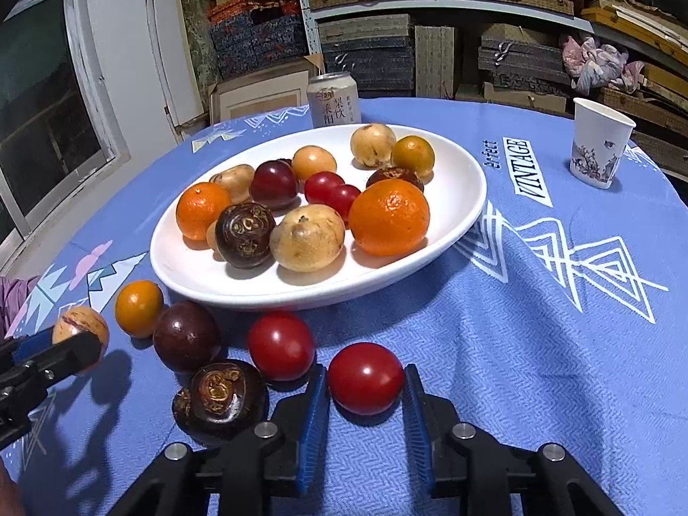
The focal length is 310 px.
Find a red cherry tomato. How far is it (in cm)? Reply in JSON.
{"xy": [365, 379], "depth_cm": 11.3}
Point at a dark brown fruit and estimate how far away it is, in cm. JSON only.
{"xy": [221, 397], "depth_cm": 11.8}
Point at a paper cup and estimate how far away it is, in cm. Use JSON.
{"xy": [599, 145], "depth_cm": 20.5}
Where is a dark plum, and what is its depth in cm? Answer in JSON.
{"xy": [186, 337], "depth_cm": 12.7}
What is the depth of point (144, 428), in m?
0.127
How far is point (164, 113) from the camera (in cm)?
102.9
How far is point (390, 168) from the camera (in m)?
0.220
